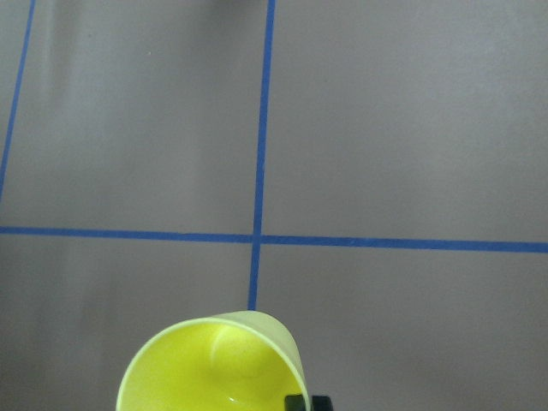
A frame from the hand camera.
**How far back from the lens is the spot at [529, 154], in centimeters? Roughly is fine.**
Roughly 39 cm

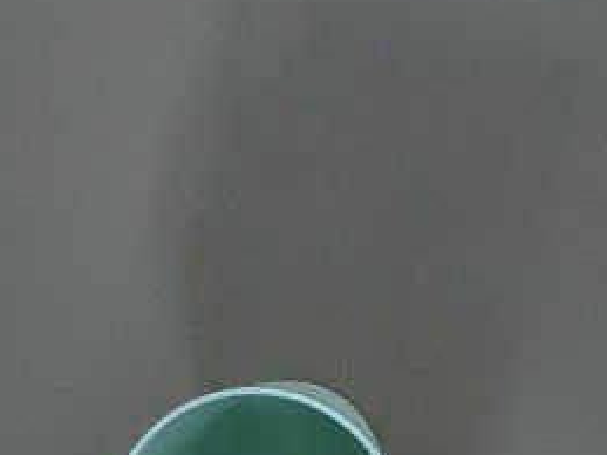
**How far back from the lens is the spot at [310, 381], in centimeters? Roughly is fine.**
Roughly 36 cm

